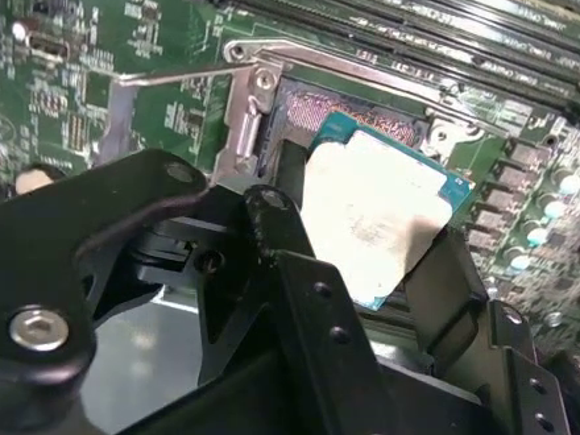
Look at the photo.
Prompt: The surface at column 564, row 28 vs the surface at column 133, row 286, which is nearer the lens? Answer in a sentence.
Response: Between the surface at column 564, row 28 and the surface at column 133, row 286, the one closer to the camera is the surface at column 133, row 286.

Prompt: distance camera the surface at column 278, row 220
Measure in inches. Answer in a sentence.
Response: The z-distance from the camera to the surface at column 278, row 220 is 4.2 inches.

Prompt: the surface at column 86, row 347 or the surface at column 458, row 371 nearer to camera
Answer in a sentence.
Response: Of the surface at column 86, row 347 and the surface at column 458, row 371, the lower depth value goes to the surface at column 86, row 347.

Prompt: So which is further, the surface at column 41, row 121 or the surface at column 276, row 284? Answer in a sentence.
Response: Seen from the camera, of the surface at column 41, row 121 and the surface at column 276, row 284 the further one is the surface at column 41, row 121.

